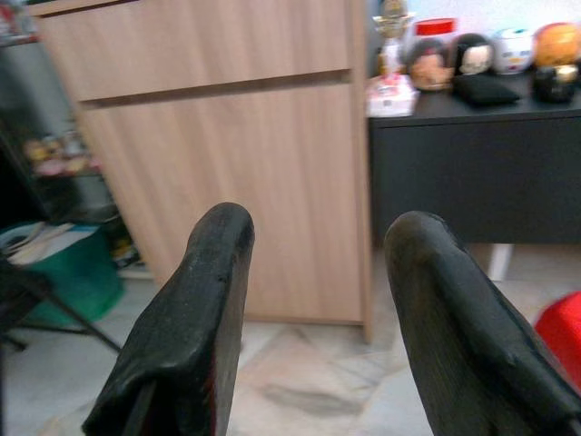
What's the distance to the spot at pixel (8, 15) from the camera position?
About 973 millimetres
What's the distance to the spot at pixel (305, 31) from the camera position?
About 585 millimetres
What's the distance to the spot at pixel (496, 53) from the camera position?
About 994 millimetres
What's the distance to the spot at pixel (454, 321) from the camera position?
About 64 millimetres
What's the distance to the spot at pixel (252, 170) from the camera position?
About 762 millimetres
What's the distance to the spot at pixel (138, 94) from the camera position?
About 716 millimetres
Say the depth of the spot at pixel (296, 390).
About 927 millimetres
